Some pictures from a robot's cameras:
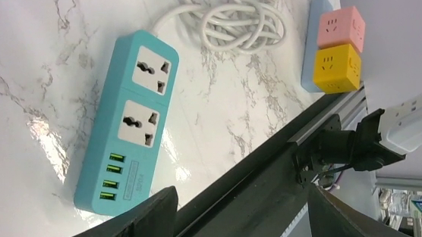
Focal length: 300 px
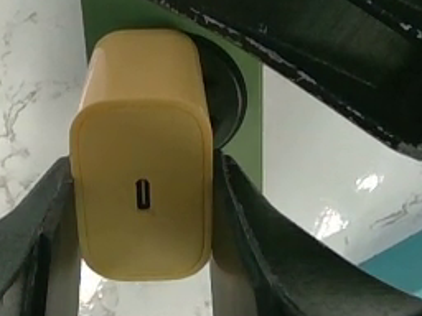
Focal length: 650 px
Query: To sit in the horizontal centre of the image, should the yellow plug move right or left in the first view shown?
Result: Left
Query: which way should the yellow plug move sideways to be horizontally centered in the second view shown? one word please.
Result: Right
